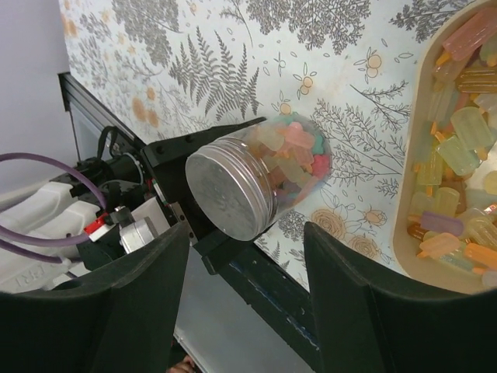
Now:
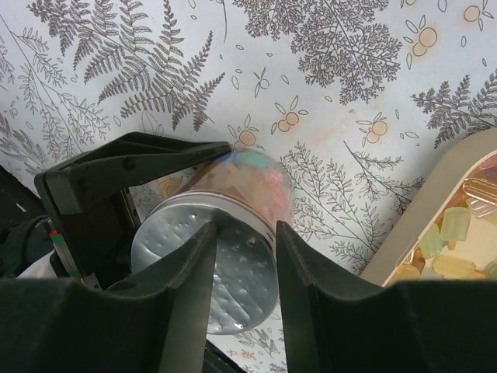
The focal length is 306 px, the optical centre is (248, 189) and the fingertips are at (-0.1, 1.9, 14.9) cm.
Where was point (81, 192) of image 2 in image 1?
[159, 154]
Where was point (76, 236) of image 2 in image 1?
[165, 180]
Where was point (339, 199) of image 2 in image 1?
[366, 138]
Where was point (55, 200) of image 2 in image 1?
[148, 159]
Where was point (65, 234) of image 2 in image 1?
[156, 178]
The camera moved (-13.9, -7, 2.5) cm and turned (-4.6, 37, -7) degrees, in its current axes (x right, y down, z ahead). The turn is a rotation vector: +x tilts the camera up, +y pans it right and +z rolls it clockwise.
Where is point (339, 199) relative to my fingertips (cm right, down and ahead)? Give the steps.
Match in image 1: (366, 138)
Lens distortion: small
With the camera's turn undone = (366, 138) rotated by (4.6, -37, 7) degrees = (168, 116)
Parallax in x = 168 - 339 = -171 px
Pixels from centre = 168 - 248 = -80 px
Depth = (focal length * move right - pixels from centre * move ahead) / parallax = (306 * (-13.9) - (-80) * 2.5) / (-171) = (-4253.4 - (-200)) / (-171) = -4053.4 / (-171) = 23.7 cm
Right of the camera = (x - centre x) * depth / focal length = (339 - 248) * 23.7 / 306 = 7.0 cm
Down from the camera = (y - centre y) * depth / focal length = (199 - 189) * 23.7 / 306 = 0.8 cm
From the fingertips = (right, down, depth) - fingertips = (7.0, 0.8, 23.7) - (-0.1, 1.9, 14.9) = (7.1, -1.1, 8.8) cm
Would closing now pinch that exact spot? no
